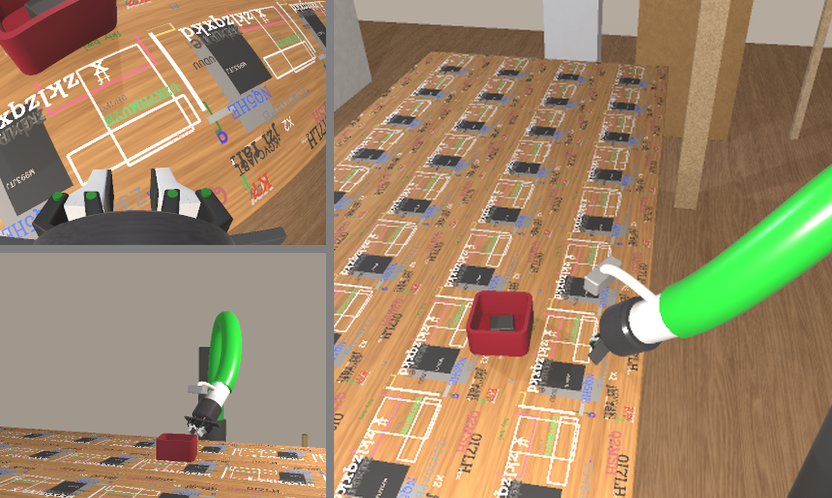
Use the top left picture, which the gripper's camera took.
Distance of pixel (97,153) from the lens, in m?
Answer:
0.140 m, roughly.
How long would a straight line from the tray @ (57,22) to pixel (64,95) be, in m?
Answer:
Looks like 0.054 m.
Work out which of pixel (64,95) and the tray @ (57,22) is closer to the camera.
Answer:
The tray @ (57,22) is closer.
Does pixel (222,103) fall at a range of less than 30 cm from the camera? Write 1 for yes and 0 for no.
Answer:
1
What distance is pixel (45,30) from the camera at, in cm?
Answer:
It's 12.0 cm away.
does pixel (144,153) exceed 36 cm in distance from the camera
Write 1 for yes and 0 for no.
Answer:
0
